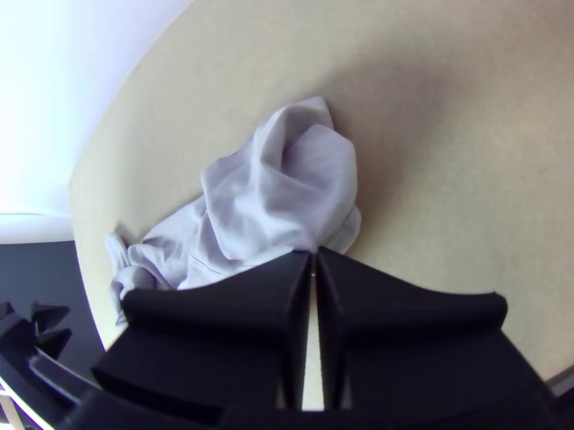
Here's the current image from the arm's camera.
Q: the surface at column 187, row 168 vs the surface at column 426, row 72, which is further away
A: The surface at column 187, row 168.
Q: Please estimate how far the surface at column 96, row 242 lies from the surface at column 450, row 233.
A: About 69.7 centimeters.
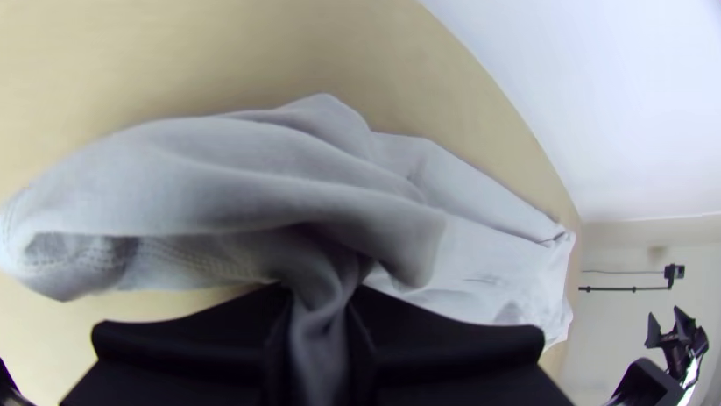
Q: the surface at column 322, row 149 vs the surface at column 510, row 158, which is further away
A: The surface at column 510, row 158.
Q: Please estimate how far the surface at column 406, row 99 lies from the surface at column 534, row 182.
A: About 29.2 centimeters.
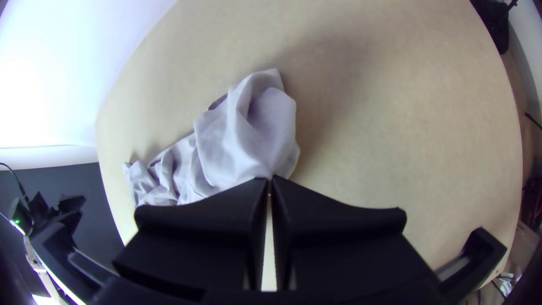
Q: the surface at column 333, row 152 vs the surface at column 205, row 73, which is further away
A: The surface at column 205, row 73.
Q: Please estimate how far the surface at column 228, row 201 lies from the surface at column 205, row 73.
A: About 26.7 centimeters.
